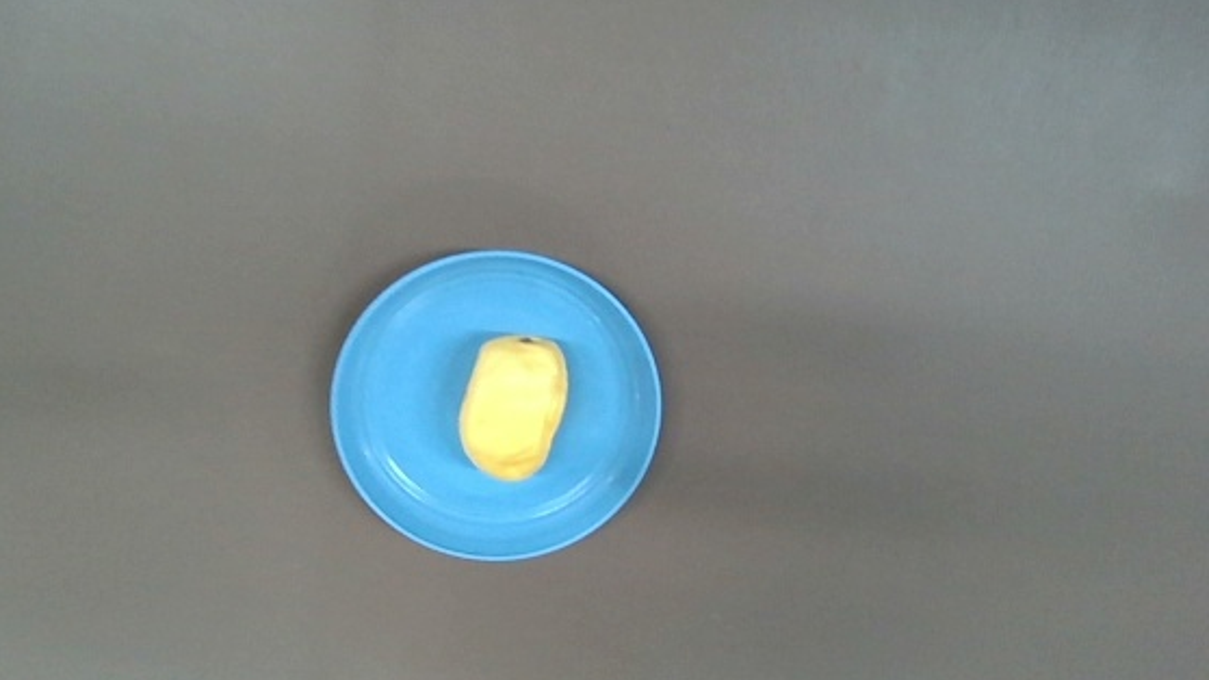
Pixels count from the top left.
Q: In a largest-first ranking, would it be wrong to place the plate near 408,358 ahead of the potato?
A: no
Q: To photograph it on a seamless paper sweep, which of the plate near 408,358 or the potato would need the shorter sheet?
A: the potato
